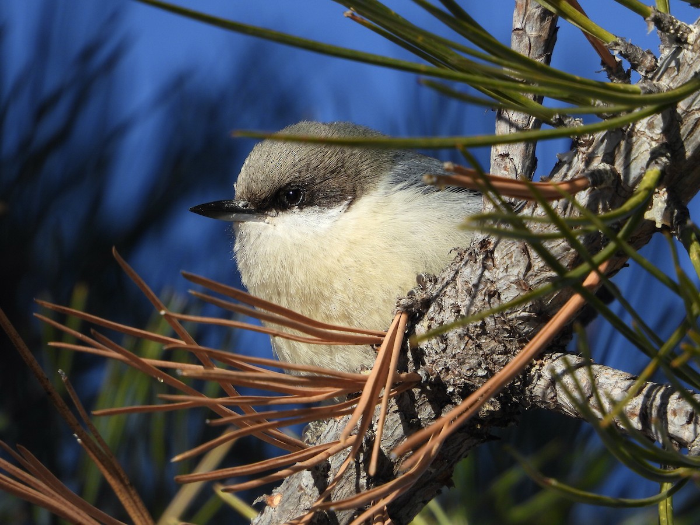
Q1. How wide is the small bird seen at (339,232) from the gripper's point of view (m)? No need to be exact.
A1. 0.04 m

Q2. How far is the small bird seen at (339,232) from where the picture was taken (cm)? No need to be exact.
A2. That's 19 cm.

